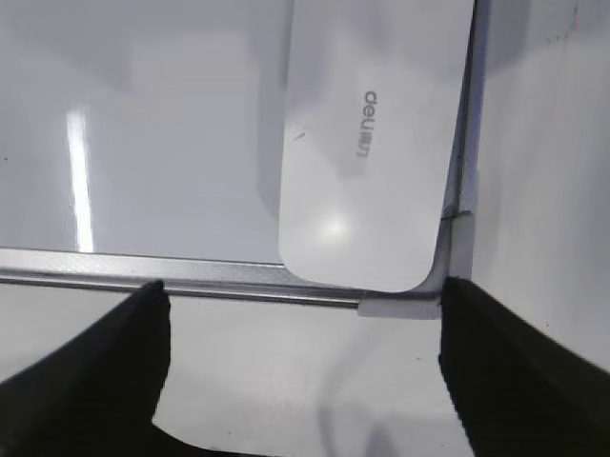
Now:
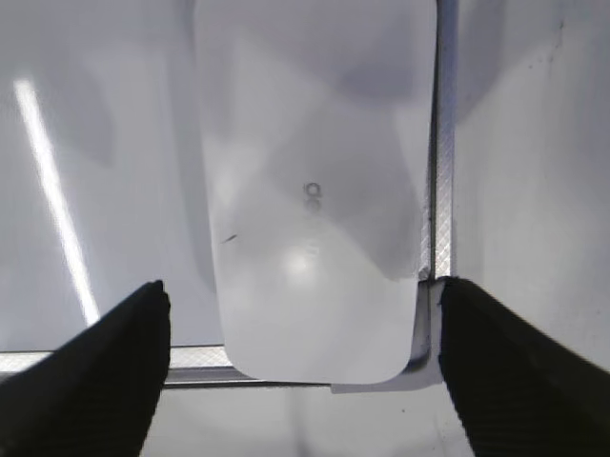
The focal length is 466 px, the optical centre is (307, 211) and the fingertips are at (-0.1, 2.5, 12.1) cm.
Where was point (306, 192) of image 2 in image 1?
[365, 99]
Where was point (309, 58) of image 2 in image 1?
out of view
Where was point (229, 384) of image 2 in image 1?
[273, 298]
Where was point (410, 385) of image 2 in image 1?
[427, 313]
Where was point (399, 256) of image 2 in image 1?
[431, 178]
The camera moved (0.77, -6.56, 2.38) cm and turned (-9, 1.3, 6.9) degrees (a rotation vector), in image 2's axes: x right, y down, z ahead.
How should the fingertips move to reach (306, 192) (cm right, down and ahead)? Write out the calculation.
Match in image 1: (365, 99)
Lens distortion: small
With the camera's turn undone = (365, 99) rotated by (9, -1.3, -6.9) degrees = (338, 12)
Disparity in y = 12 - 192 = -180 px
Pixels from centre = 12 - 211 = -199 px
Depth = (focal length · move down - pixels from centre · move ahead) / disparity = (466 · (-6.56) - (-199) · 2.38) / (-180) = (-3056.96 - (-473.62)) / (-180) = -2583.34 / (-180) = 14.4 cm
Right of the camera = (x - centre x) · depth / focal length = (306 - 307) · 14.4 / 466 = 0.0 cm
Down from the camera = (y - centre y) · depth / focal length = (192 - 211) · 14.4 / 466 = -0.6 cm
From the fingertips = (right, down, depth) - fingertips = (0.0, -0.6, 14.4) - (-0.1, 2.5, 12.1) = (0.1, -3.1, 2.3) cm
Between the fingers? no
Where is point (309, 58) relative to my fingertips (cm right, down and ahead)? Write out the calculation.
Match in image 1: out of view, so can't triangulate
Depth ≈ 12.7 cm
Right of the camera = (x - centre x) · depth / focal length = (309 - 307) · 12.7 / 466 = 0.1 cm
Down from the camera = (y - centre y) · depth / focal length = (58 - 211) · 12.7 / 466 = -4.2 cm
From the fingertips = (right, down, depth) - fingertips = (0.1, -4.2, 12.7) - (-0.1, 2.5, 12.1) = (0.2, -6.7, 0.6) cm
Between the fingers? no
